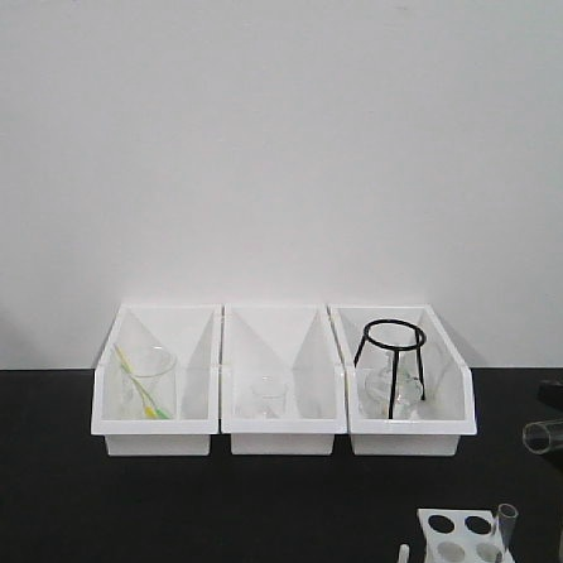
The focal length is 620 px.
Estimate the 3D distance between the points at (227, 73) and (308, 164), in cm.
16.2
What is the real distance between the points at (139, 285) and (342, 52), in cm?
43.0
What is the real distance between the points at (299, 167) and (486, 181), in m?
0.266
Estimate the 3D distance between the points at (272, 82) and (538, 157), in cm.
38.4
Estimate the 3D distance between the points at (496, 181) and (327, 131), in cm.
25.3
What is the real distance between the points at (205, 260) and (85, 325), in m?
0.213
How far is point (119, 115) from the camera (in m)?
0.830
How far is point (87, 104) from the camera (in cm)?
82.5
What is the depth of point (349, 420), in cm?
76.1
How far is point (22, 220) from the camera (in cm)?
88.8
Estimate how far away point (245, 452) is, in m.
0.796
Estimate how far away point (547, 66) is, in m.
0.806
